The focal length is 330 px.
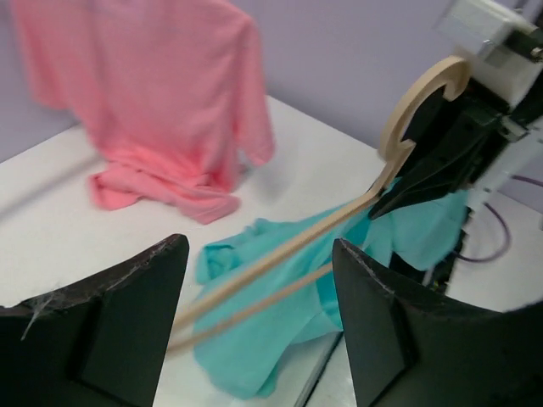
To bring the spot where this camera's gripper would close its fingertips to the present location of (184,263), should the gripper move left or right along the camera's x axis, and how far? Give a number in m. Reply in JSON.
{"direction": "left", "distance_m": 0.032}

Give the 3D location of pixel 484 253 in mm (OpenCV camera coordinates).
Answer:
(430, 94, 666)

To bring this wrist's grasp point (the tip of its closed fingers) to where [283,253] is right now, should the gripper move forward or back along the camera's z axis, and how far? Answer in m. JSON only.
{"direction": "forward", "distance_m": 0.087}

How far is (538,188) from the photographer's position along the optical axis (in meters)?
0.728

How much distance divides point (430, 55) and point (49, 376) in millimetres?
796

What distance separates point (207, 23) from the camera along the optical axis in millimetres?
433

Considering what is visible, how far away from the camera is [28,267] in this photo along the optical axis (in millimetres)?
525

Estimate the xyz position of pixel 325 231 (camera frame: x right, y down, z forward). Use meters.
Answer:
(0.041, 0.019, 0.253)

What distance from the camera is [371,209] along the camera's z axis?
29.8cm

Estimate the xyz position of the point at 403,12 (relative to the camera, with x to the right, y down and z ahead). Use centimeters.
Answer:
(26.3, -38.8, 65.8)

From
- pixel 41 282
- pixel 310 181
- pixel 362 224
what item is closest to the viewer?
pixel 362 224

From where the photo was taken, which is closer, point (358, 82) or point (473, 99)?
point (473, 99)

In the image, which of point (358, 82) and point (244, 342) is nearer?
point (244, 342)

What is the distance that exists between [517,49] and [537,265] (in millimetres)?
649

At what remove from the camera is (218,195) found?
614 mm

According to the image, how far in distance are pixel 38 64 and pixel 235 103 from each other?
0.380m

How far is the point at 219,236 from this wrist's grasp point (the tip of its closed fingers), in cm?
47.0

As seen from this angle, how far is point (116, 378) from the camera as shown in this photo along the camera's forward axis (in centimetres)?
8.4

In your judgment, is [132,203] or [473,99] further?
[132,203]

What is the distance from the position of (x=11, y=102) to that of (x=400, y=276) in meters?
0.767

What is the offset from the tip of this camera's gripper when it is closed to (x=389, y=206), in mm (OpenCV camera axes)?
(110, -17, 144)

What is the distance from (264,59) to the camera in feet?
2.963

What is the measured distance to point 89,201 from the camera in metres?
0.618

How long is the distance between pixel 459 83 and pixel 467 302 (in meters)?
0.506

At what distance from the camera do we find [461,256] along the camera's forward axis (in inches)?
25.48

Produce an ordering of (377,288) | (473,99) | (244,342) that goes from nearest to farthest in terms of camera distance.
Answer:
(377,288) < (473,99) < (244,342)

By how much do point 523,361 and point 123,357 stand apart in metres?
0.087
